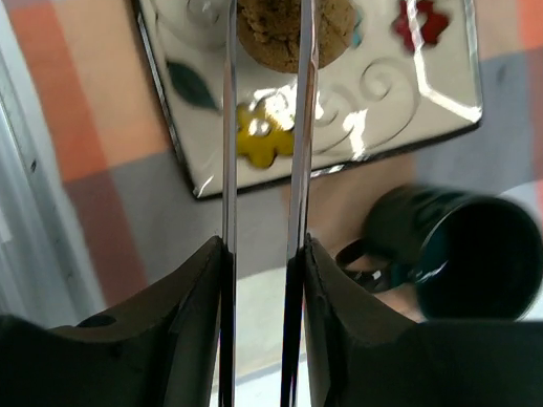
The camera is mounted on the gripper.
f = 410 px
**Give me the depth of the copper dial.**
no copper dial in view

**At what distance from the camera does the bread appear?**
0.204 m

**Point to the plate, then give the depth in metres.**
408,89, 0.281 m

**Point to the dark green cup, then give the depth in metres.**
471,258, 0.287 m

